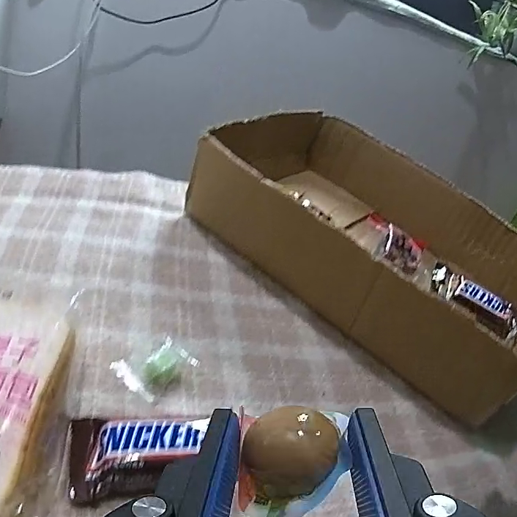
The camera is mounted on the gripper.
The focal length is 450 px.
Relative to the cardboard box located at x=455, y=230, is the brown egg-shaped snack on the left or the right in the image?

left

Does the brown egg-shaped snack have a width above 0.011 m?

Yes

The cardboard box located at x=455, y=230 won't move. To reach it, does the brown egg-shaped snack go up or down in the image?

up

Moving the brown egg-shaped snack so it sits at the cardboard box located at x=455, y=230: farther from the camera, or closer to the camera?

farther

